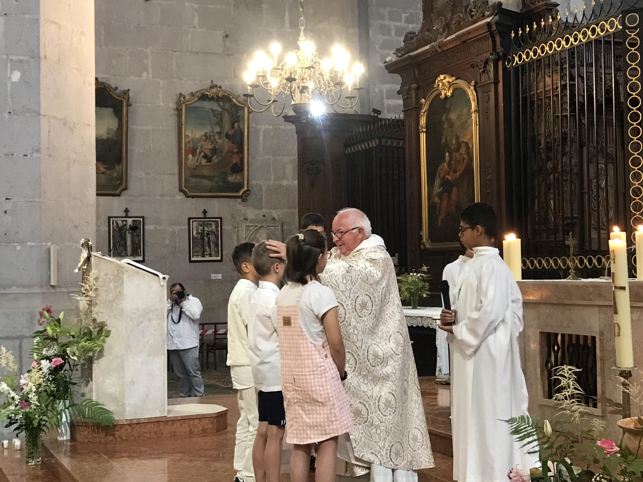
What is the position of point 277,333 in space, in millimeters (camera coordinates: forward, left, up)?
(3936, 227, -478)

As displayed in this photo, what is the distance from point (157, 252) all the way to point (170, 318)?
4.90m

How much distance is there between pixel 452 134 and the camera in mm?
10219

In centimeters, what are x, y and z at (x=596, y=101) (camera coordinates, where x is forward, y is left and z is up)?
(806, -292, 147)

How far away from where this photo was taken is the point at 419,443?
4.14 m

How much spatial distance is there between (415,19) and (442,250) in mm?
7592

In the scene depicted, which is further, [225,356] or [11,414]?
[225,356]

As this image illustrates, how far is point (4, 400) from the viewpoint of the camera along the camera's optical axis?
687 cm

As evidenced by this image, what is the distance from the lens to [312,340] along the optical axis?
359 cm

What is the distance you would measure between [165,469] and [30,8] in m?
4.40

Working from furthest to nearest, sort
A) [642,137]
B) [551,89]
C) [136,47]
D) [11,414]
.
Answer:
1. [136,47]
2. [551,89]
3. [642,137]
4. [11,414]

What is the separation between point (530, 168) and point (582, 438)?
6842 mm

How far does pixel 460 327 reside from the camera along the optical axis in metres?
4.09

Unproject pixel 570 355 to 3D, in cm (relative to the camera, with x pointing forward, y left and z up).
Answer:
(475, -155, -72)

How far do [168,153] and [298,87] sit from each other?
4.92 m

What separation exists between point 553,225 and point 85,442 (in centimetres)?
518

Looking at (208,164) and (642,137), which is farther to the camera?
(208,164)

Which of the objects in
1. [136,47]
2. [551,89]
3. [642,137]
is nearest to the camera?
[642,137]

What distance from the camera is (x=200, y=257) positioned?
15031mm

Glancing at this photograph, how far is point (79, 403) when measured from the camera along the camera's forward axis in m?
6.62

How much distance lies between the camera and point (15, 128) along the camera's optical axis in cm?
690

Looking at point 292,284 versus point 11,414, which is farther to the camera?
point 11,414

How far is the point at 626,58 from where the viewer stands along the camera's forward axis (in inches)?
267
